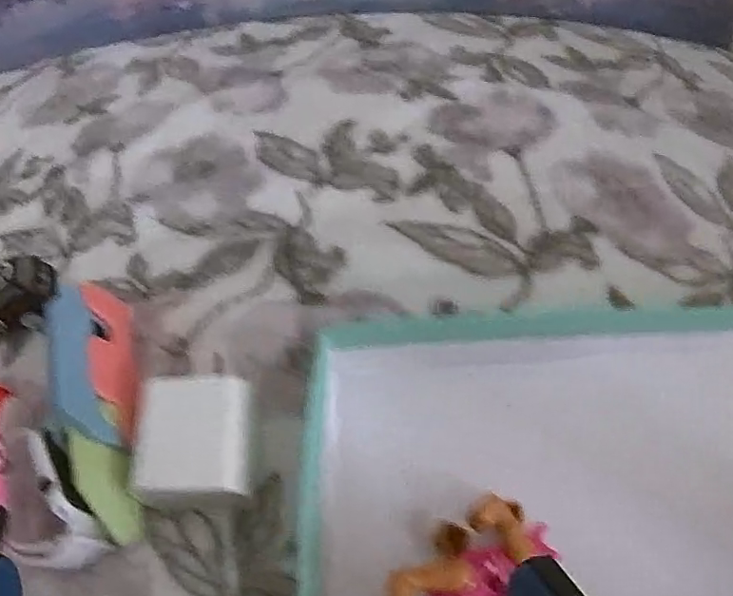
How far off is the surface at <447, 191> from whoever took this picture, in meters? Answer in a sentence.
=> The camera is separated from the surface at <447, 191> by 0.27 m.
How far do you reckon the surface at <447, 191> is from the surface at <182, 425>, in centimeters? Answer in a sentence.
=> The estimated distance from the surface at <182, 425> to the surface at <447, 191> is 16 cm.
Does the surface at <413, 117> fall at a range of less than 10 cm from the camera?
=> nope
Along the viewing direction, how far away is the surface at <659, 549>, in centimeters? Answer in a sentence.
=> Relative to the camera, the surface at <659, 549> sits at a depth of 18 cm.
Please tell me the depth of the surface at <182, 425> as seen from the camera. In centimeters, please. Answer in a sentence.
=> Measured from the camera, the surface at <182, 425> is 19 cm away.
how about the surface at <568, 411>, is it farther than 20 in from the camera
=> nope
